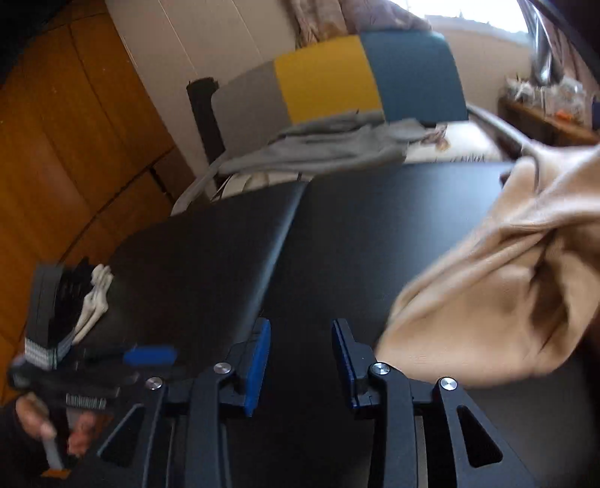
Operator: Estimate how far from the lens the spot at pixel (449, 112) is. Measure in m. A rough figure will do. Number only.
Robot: 0.62
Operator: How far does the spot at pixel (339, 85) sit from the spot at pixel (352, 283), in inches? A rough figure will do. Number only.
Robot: 34
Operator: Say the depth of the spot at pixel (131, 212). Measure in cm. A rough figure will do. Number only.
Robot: 98
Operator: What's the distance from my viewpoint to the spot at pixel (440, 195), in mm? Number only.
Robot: 304
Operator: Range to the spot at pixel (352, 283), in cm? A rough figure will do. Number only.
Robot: 25
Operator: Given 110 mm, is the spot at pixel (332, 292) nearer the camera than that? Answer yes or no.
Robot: No.
